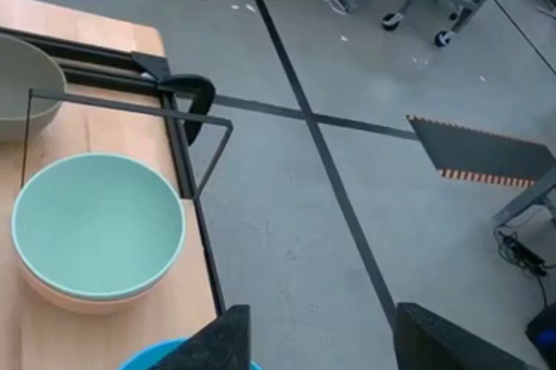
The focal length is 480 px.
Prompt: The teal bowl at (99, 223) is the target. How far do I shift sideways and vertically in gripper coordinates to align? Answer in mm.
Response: Go 187 millimeters to the left and 97 millimeters down.

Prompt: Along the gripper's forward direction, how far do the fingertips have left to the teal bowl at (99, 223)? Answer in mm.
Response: Around 361 millimeters forward.

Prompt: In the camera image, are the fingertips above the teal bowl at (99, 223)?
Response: No.

